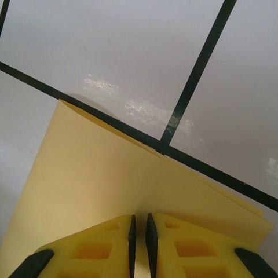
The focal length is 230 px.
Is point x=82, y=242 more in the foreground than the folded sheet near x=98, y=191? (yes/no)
Yes
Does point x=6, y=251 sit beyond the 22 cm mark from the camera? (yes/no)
No
